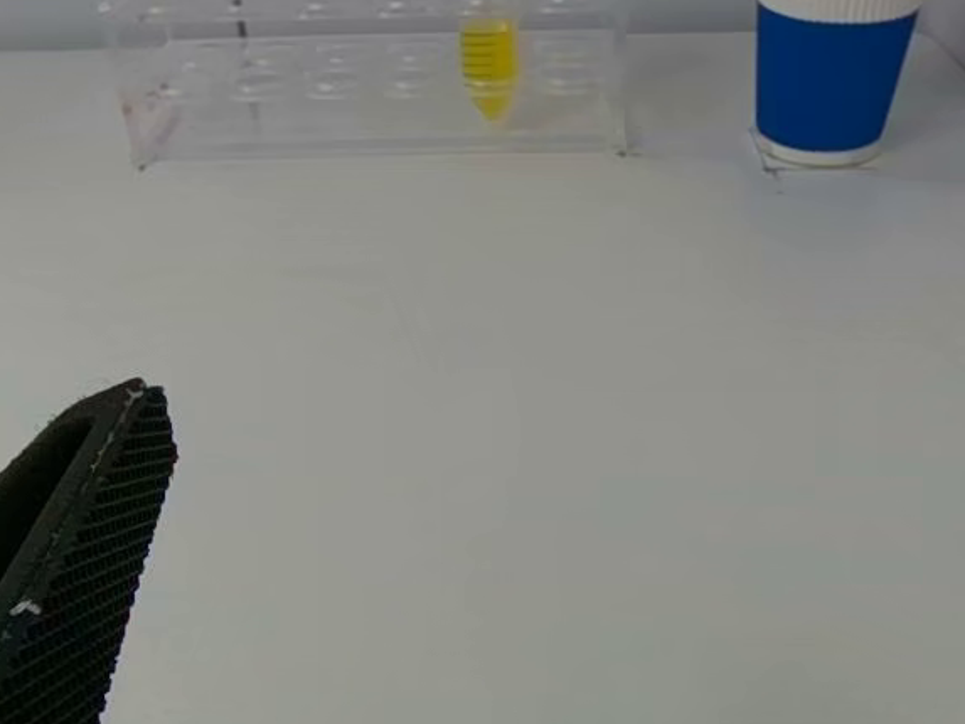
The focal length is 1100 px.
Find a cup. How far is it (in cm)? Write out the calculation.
Location: (839, 9)
Edges: (757, 42), (908, 42)
Apparent span = 908 − 757 = 151 px
Real span ≈ 6.3 cm
Distance from the camera = focal length × real span ÷ apparent span = 1100 × 6.3 ÷ 151 = 45.9 cm
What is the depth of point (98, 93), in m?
0.596
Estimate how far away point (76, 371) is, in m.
0.382
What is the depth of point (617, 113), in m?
0.533
